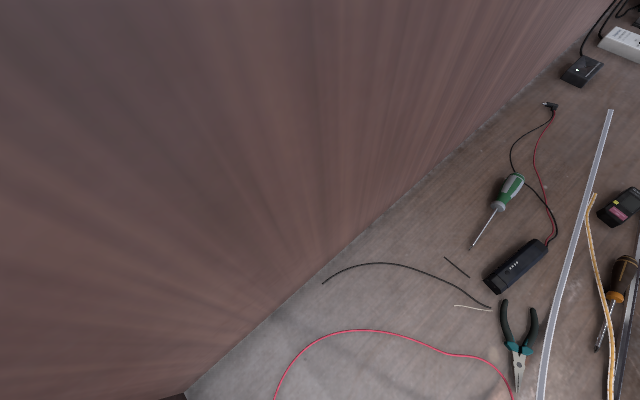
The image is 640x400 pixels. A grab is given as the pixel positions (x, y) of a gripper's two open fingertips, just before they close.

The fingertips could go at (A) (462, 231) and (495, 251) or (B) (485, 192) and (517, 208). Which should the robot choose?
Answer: B

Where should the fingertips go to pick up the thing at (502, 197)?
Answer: [[486, 194], [515, 208]]

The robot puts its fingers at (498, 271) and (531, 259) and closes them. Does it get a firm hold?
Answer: No

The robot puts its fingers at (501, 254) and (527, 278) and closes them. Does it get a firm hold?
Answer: Yes

